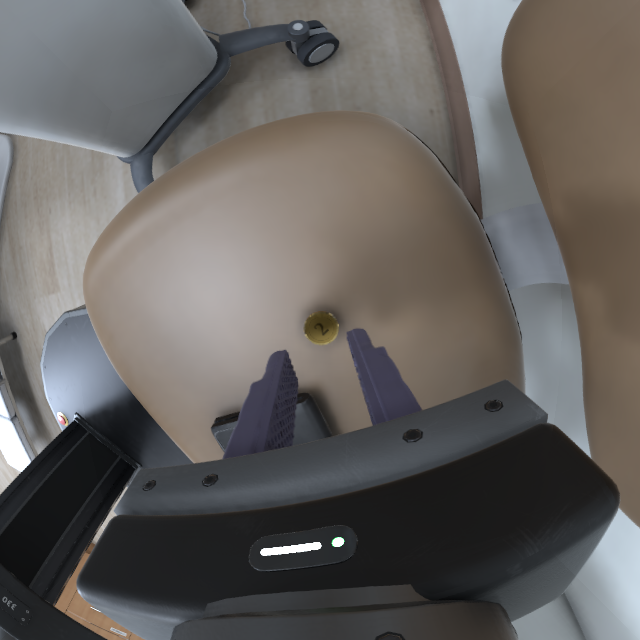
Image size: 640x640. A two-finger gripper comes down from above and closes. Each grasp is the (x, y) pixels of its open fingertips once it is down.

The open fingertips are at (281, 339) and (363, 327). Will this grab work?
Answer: Yes

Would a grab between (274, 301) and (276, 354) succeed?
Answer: No

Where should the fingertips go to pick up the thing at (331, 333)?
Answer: [[288, 326], [353, 325]]

